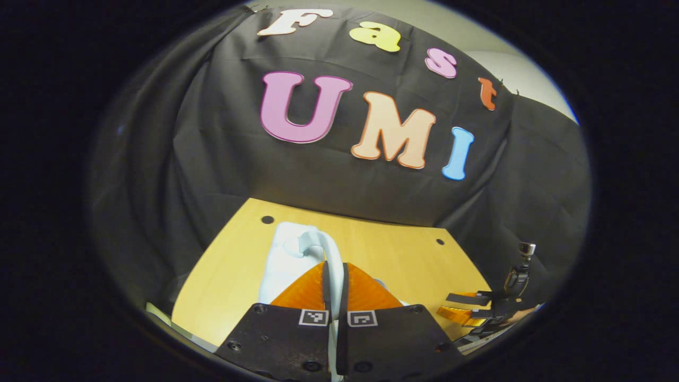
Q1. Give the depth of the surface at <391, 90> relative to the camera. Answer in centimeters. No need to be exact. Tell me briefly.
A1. The range from the camera to the surface at <391, 90> is 50 cm.

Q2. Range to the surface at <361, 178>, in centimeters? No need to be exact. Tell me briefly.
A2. The camera is separated from the surface at <361, 178> by 68 cm.

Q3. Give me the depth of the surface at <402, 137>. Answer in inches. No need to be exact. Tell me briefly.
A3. The surface at <402, 137> is at a depth of 23 in.

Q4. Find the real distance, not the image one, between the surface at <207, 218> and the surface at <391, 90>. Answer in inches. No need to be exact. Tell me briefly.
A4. The real-world distance between the surface at <207, 218> and the surface at <391, 90> is approximately 42 in.

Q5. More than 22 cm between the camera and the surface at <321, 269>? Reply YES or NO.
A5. NO.

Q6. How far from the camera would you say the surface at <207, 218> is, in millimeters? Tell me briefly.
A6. The depth of the surface at <207, 218> is 686 mm.

